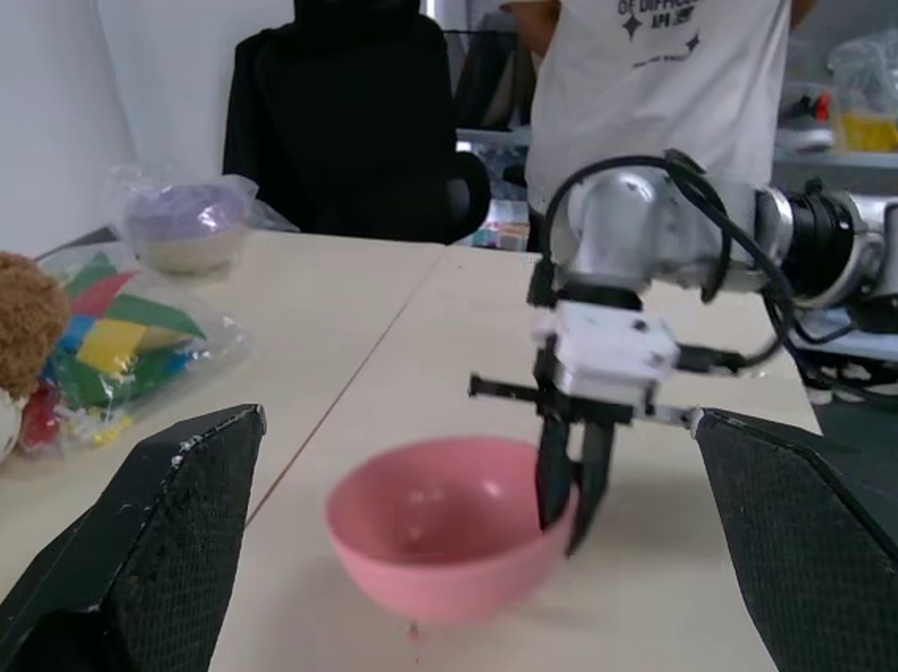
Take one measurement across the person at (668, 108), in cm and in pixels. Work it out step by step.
True size ~ 36.6 cm
Edge pixels: (530, 123), (780, 97)
Size in pixels = sqrt((780 - 530)**2 + (123 - 97)**2) = 251 px
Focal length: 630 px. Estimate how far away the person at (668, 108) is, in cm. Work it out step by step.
Distance from the camera = focal length * true size / size in pixels = 630 * 36.6 / 251 = 91.9 cm
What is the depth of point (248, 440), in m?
0.097
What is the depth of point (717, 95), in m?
0.897
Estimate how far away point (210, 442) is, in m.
0.080
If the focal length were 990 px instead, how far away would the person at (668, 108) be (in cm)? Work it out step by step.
Distance from the camera = focal length * true size / size in pixels = 990 * 36.6 / 251 = 144.4 cm
